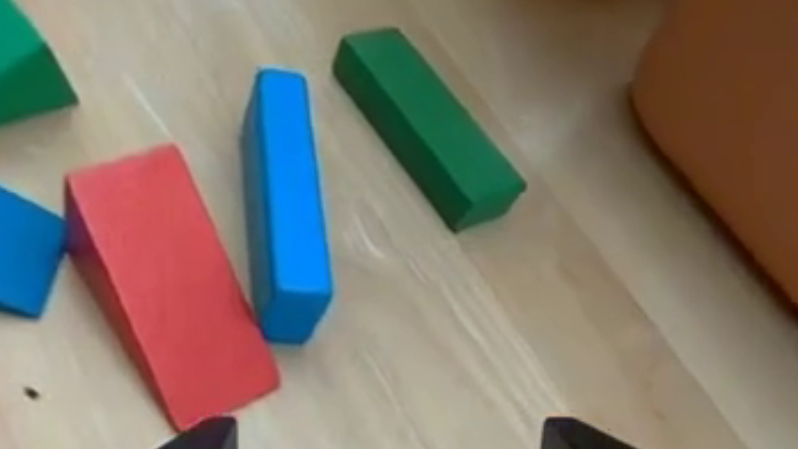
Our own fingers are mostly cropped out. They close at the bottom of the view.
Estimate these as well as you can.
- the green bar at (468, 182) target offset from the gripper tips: 33 mm to the right, 14 mm up and 125 mm forward
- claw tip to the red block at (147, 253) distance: 86 mm
